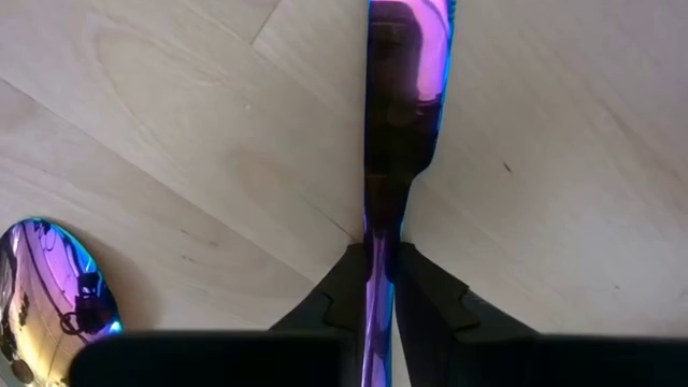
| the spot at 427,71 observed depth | 8.2 centimetres |
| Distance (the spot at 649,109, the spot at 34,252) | 17.7 centimetres |
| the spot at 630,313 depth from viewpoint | 11.4 centimetres |
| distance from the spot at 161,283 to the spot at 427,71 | 10.1 centimetres |
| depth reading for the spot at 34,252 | 10.3 centimetres |
